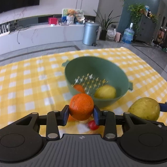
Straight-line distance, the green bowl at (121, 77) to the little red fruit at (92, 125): 7.3 inches.
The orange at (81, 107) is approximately 1.4 inches in width.
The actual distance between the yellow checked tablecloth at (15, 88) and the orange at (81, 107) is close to 11.3 inches.
